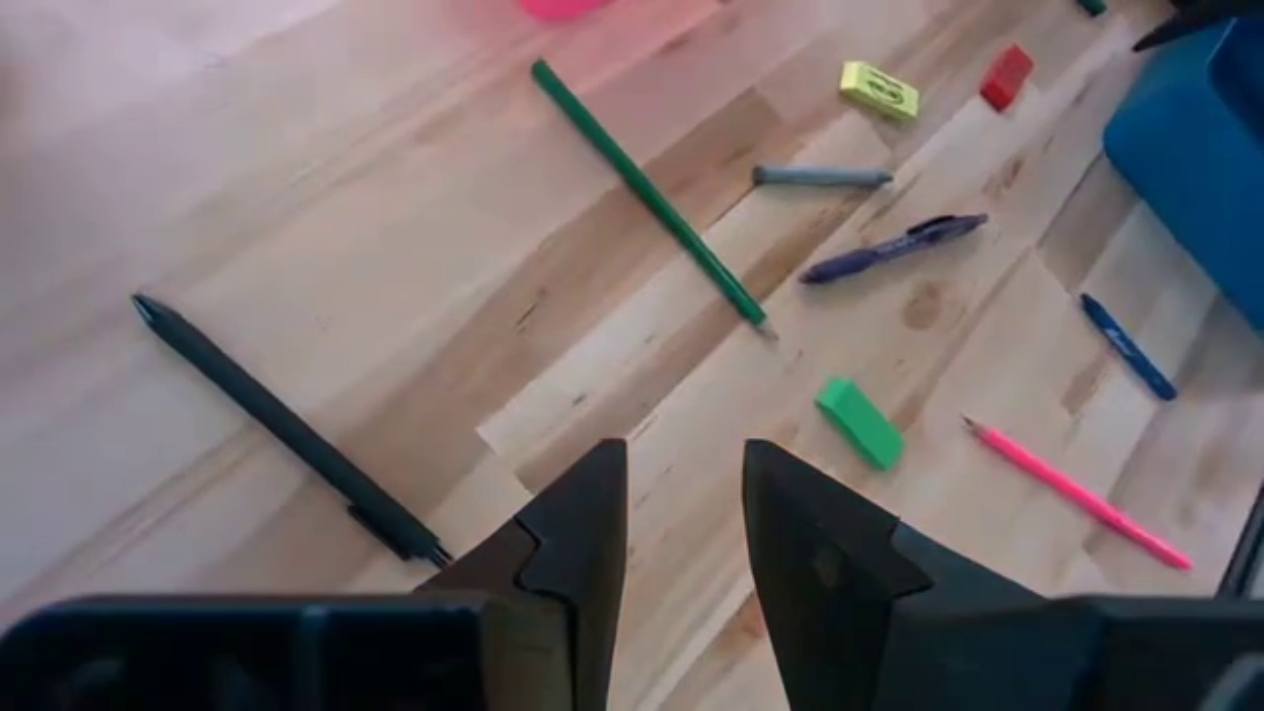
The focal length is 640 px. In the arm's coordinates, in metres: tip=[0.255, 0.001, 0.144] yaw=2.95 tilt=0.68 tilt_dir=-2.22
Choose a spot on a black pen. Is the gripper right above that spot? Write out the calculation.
Black pen: at (376, 510)
Going straight down, the gripper lands at: (527, 505)
Offset right in the image ≈ -0.056 m
Offset up in the image ≈ -0.003 m
Image right, in the arm's axes = (cos(yaw), sin(yaw)) = (cos(2.95), sin(2.95)) = (-0.982, 0.190)
Image up, in the arm's axes = (-sin(yaw), cos(yaw)) = (-0.190, -0.982)
Move = offset right × image right + offset up × image up = -0.056 × (-0.982, 0.190) + (-0.003) × (-0.190, -0.982) = (0.056, -0.008) m
Goal = tip + move = (0.255, 0.001) + (0.056, -0.008) = (0.311, -0.007) m
Length of the move = √(0.056² + (-0.008)²) = 0.057 m
Lined up (within 0.02 m)? 0.057 ≥ 0.02, so no
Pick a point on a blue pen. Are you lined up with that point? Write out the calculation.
Blue pen: at (1095, 309)
Going straight down, the gripper lands at: (527, 505)
Offset right in the image ≈ 0.349 m
Offset up in the image ≈ 0.121 m
Image right, in the arm's axes = (cos(yaw), sin(yaw)) = (cos(2.95), sin(2.95)) = (-0.982, 0.190)
Image up, in the arm's axes = (-sin(yaw), cos(yaw)) = (-0.190, -0.982)
Move = offset right × image right + offset up × image up = 0.349 × (-0.982, 0.190) + 0.121 × (-0.190, -0.982) = (-0.366, -0.053) m
Goal = tip + move = (0.255, 0.001) + (-0.366, -0.053) = (-0.111, -0.052) m
Length of the move = √((-0.366)² + (-0.053)²) = 0.370 m
Lined up (within 0.02 m)? 0.370 ≥ 0.02, so no
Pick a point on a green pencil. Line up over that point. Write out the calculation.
Green pencil: at (581, 117)
Going straight down, the gripper lands at: (527, 505)
Offset right in the image ≈ 0.018 m
Offset up in the image ≈ 0.179 m
Image right, in the arm's axes = (cos(yaw), sin(yaw)) = (cos(2.95), sin(2.95)) = (-0.982, 0.190)
Image up, in the arm's axes = (-sin(yaw), cos(yaw)) = (-0.190, -0.982)
Move = offset right × image right + offset up × image up = 0.018 × (-0.982, 0.190) + 0.179 × (-0.190, -0.982) = (-0.052, -0.172) m
Goal = tip + move = (0.255, 0.001) + (-0.052, -0.172) = (0.203, -0.171) m
Length of the move = √((-0.052)² + (-0.172)²) = 0.180 m
Lined up already (within 0.02 m)? 0.180 ≥ 0.02, so no
